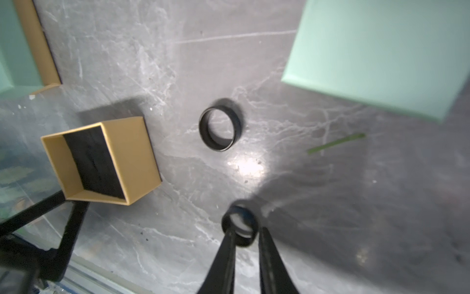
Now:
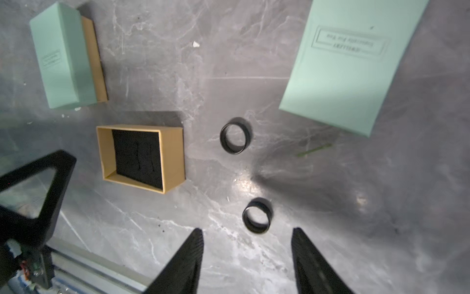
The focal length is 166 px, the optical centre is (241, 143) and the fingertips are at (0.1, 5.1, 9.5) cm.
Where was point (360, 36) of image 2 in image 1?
out of view
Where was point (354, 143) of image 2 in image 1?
[400, 132]
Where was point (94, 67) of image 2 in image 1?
[34, 41]
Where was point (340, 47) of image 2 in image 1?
out of view
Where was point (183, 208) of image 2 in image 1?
[165, 215]
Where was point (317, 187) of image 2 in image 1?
[338, 194]
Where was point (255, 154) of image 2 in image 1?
[249, 150]
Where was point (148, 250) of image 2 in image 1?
[134, 258]
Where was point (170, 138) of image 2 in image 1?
[122, 134]
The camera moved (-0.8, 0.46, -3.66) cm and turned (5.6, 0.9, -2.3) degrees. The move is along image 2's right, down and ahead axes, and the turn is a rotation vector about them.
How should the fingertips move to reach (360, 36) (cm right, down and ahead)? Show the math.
Match in image 1: out of view, so can't triangulate
Estimated depth ≈ 8.4 cm
Right of the camera ≈ 6.0 cm
Down from the camera ≈ -5.1 cm
From the fingertips = (right, down, depth) − fingertips = (6.0, -5.1, 8.4) − (0.1, 5.1, 9.5) = (5.9, -10.2, -1.1) cm
Between the fingers? no
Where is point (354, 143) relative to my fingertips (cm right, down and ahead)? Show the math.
Match in image 1: (400, 132)
Lens distortion: small
Without the rotation = (400, 132) rotated by (-5.6, -0.9, 2.3) degrees = (395, 155)
Shift in x = 395 − 354 = 41 px
Pixels from centre = 395 − 241 = 154 px
Depth = (focal length × move right − pixels from centre × move ahead) ÷ shift = (166 × (-0.8) − 154 × (-3.66)) ÷ 41 = (-132.8 − (-563.64)) ÷ 41 = 430.84 ÷ 41 = 10.5 cm
Right of the camera = (x − centre x) × depth ÷ focal length = (354 − 241) × 10.5 ÷ 166 = 7.1 cm
Down from the camera = (y − centre y) × depth ÷ focal length = (143 − 143) × 10.5 ÷ 166 = 0.0 cm
From the fingertips = (right, down, depth) − fingertips = (7.1, 0.0, 10.5) − (0.1, 5.1, 9.5) = (7.0, -5.1, 1.0) cm
Between the fingers? no
